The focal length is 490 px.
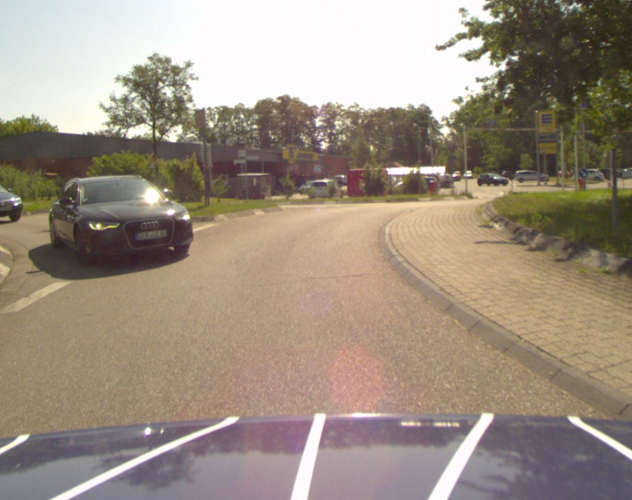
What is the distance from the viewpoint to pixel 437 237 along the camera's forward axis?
948cm

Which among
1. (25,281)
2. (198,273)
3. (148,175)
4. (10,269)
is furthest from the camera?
(148,175)

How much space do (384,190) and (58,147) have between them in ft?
122

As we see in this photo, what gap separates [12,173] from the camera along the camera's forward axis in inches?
1718

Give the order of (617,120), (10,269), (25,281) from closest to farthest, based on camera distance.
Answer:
(25,281) < (10,269) < (617,120)

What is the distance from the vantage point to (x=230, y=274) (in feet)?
25.3

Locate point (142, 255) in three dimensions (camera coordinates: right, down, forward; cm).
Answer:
(-280, 5, 816)

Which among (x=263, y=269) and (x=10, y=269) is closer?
(x=263, y=269)

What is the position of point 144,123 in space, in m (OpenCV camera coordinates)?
(-5.77, -4.28, 16.17)

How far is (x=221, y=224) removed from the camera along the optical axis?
13.9 m

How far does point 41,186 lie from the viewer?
39.7 metres

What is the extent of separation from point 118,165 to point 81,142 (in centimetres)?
2036

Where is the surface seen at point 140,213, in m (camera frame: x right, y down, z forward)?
(-2.96, -0.66, 8.39)

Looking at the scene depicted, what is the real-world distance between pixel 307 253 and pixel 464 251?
2677mm

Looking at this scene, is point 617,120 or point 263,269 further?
point 617,120

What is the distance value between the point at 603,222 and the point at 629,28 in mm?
4080

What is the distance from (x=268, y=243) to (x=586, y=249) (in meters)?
5.92

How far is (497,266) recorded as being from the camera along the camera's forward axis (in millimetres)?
6834

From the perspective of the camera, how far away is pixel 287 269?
25.5 ft

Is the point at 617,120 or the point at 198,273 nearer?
the point at 198,273

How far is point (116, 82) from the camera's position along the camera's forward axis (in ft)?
56.3

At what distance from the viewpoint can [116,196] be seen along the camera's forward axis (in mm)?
9612

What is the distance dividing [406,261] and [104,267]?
521 centimetres
